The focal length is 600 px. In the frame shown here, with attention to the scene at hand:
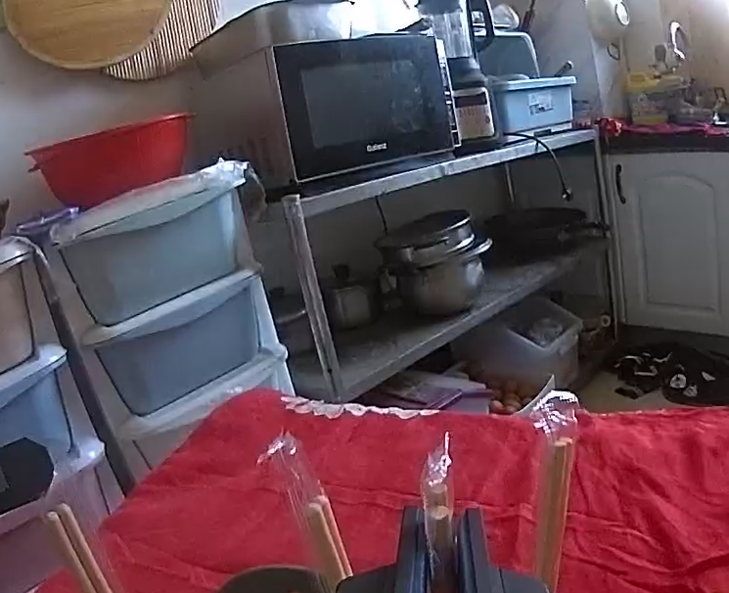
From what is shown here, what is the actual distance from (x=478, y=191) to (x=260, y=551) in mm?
1680

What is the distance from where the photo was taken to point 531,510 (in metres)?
0.41

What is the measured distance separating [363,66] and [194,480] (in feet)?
2.72

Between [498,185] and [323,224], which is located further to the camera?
[498,185]

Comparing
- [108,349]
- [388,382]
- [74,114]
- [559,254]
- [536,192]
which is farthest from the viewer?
[536,192]

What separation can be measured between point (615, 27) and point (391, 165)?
4.433ft

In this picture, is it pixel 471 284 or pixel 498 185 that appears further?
pixel 498 185

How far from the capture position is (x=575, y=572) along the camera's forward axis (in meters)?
0.34

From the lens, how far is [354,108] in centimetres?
108.9

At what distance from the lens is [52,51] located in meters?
1.00

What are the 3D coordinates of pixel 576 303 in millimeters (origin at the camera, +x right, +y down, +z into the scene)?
(664, 14, 1810)

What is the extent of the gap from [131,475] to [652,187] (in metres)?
1.59

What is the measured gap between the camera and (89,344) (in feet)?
2.79

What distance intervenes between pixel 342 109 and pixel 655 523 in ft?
2.98

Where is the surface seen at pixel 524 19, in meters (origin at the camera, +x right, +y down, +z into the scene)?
(0.542, -1.021, 1.959)

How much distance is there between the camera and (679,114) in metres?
1.70

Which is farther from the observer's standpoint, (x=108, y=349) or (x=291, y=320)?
(x=291, y=320)

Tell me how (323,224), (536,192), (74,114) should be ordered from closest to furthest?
(74,114) → (323,224) → (536,192)

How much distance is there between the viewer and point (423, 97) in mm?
1180

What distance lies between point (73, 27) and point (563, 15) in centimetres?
162.2

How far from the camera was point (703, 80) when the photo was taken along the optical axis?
182.9 cm

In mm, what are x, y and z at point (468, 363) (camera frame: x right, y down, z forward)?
(262, 169, 1503)

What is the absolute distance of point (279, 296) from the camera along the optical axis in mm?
1308
